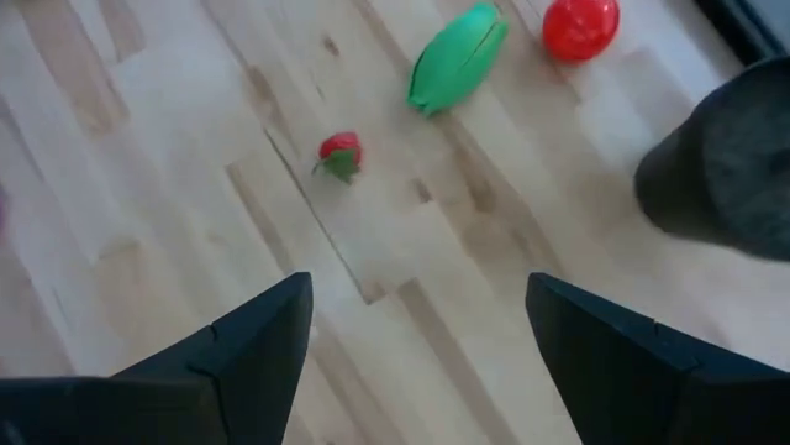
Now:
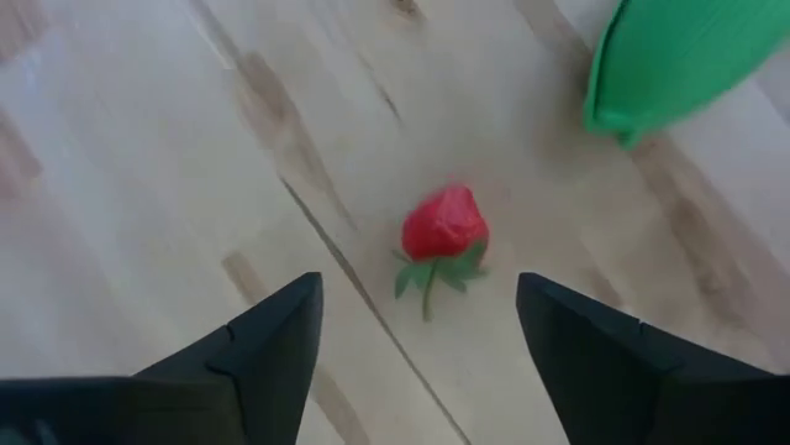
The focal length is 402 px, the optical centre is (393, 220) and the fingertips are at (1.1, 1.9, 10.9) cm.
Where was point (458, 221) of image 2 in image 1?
[344, 139]
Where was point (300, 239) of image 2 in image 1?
[269, 159]
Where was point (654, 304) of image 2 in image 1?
[446, 199]
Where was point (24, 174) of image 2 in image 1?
[120, 116]
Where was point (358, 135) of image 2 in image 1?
[304, 108]
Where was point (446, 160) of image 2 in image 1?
[346, 121]
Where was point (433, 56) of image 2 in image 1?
[343, 72]
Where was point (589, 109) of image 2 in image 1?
[407, 96]
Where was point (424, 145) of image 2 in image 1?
[335, 114]
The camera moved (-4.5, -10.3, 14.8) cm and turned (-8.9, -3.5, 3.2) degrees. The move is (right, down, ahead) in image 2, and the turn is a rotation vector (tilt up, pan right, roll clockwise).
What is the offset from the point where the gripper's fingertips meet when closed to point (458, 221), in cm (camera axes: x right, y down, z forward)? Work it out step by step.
Same point in image 1: (344, 139)
Lens distortion: small
Corrected for the turn = (344, 139) rotated by (8.9, 3.5, -3.2) degrees = (361, 74)
Parallax in y = 74 - 221 = -147 px
Pixels from centre = 74 - 220 = -146 px
Depth = (focal length × move down - pixels from centre × move ahead) / parallax = (402 × (-10.3) - (-146) × 14.8) / (-147) = (-4140.6 - (-2160.8)) / (-147) = -1979.8 / (-147) = 13.5 cm
Right of the camera = (x - centre x) × depth / focal length = (458 - 393) × 13.5 / 402 = 2.2 cm
Down from the camera = (y - centre y) × depth / focal length = (221 - 220) × 13.5 / 402 = 0.0 cm
From the fingertips = (right, down, depth) - fingertips = (2.2, 0.0, 13.5) - (1.1, 1.9, 10.9) = (1.1, -1.9, 2.6) cm
Between the fingers? no
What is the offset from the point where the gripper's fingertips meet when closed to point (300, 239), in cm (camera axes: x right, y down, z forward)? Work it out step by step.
Same point in image 1: (269, 159)
Lens distortion: small
Corrected for the turn = (269, 159) rotated by (8.9, 3.5, -3.2) degrees = (287, 101)
Parallax in y = 101 - 239 = -138 px
Pixels from centre = 101 - 220 = -119 px
Depth = (focal length × move down - pixels from centre × move ahead) / parallax = (402 × (-10.3) - (-119) × 14.8) / (-138) = (-4140.6 - (-1761.2)) / (-138) = -2379.4 / (-138) = 17.2 cm
Right of the camera = (x - centre x) × depth / focal length = (300 - 393) × 17.2 / 402 = -4.0 cm
Down from the camera = (y - centre y) × depth / focal length = (239 - 220) × 17.2 / 402 = 0.8 cm
From the fingertips = (right, down, depth) - fingertips = (-4.0, 0.8, 17.2) - (1.1, 1.9, 10.9) = (-5.1, -1.1, 6.3) cm
Between the fingers? no
